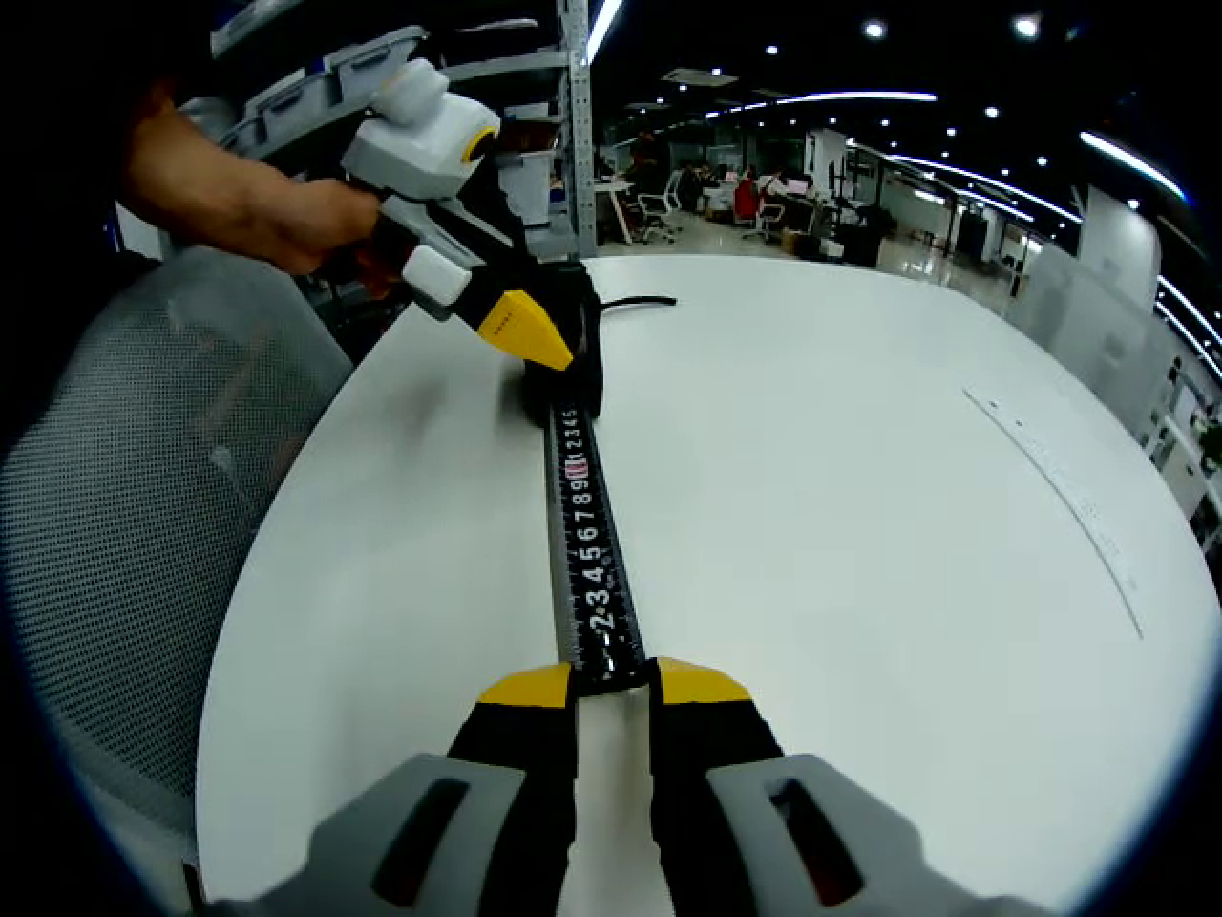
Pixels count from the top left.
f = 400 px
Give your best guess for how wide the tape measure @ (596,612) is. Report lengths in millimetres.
25 millimetres
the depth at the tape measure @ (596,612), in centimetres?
12.8 centimetres
